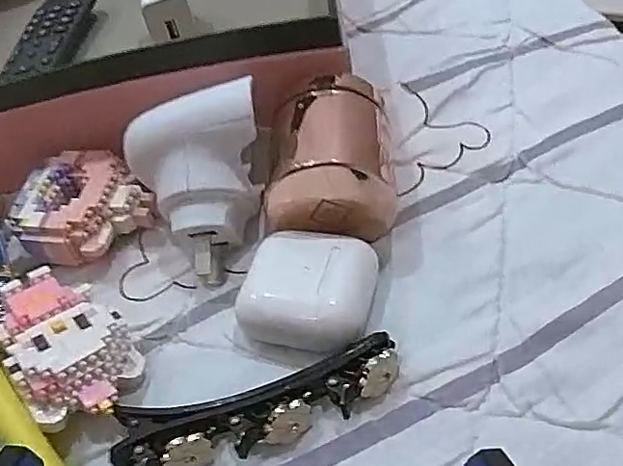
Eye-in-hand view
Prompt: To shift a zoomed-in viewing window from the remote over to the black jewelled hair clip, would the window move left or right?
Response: Right

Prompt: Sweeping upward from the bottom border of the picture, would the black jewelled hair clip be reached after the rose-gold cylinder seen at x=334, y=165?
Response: No

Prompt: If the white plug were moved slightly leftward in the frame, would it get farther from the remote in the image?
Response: No

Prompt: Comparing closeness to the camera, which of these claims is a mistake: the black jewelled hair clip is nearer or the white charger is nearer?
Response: The white charger is nearer

